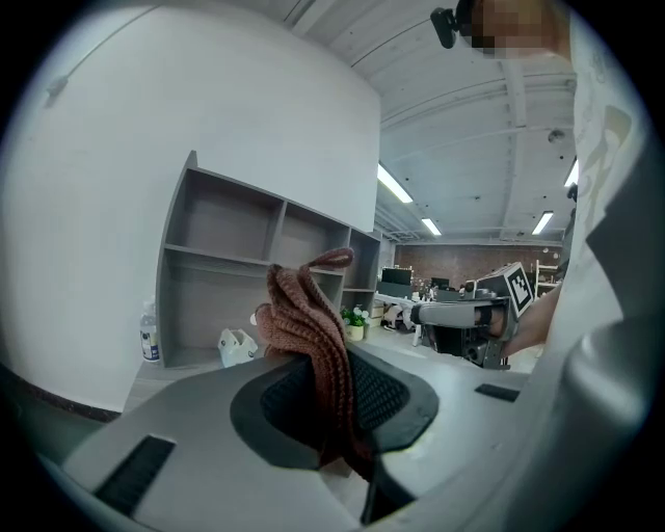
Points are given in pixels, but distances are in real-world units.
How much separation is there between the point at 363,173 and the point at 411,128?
1410mm

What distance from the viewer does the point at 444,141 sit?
146.9 cm

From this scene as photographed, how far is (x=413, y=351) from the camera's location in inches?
85.93

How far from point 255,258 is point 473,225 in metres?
5.225

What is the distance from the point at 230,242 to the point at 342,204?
1.971ft

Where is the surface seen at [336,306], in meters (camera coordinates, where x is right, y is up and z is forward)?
(0.014, -0.178, 0.677)

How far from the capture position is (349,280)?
35.19 inches

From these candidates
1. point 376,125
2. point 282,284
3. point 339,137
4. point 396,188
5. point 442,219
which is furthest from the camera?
point 442,219

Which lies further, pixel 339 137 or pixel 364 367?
pixel 339 137

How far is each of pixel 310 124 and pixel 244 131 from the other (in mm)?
372

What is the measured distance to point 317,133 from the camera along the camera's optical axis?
0.705 metres

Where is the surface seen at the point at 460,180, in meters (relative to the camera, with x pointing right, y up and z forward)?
(2.213, 1.481, 2.070)

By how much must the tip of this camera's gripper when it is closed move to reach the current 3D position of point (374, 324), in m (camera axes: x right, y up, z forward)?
(0.901, -1.239, 3.133)

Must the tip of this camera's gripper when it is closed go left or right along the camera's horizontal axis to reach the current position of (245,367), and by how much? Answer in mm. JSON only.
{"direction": "left", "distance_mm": 50}

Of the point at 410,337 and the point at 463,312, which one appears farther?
the point at 410,337

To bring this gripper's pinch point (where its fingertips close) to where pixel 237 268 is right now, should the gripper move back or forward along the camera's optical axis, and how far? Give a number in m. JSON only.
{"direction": "forward", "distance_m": 0.398}

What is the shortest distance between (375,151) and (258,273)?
1.213m

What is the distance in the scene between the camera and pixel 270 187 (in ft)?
1.921

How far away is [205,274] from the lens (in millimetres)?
439

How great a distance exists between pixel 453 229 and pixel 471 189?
1997 mm

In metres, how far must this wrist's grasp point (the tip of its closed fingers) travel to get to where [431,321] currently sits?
0.132

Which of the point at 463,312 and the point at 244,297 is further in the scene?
the point at 244,297

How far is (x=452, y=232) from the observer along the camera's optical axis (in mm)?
4031

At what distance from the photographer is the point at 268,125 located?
539 mm

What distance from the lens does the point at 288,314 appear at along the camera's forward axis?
0.091 m

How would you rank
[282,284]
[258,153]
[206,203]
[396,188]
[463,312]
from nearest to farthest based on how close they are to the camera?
[282,284] → [463,312] → [206,203] → [258,153] → [396,188]

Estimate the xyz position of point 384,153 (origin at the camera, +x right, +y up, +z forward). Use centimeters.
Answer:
(78.3, 169.5, 200.3)
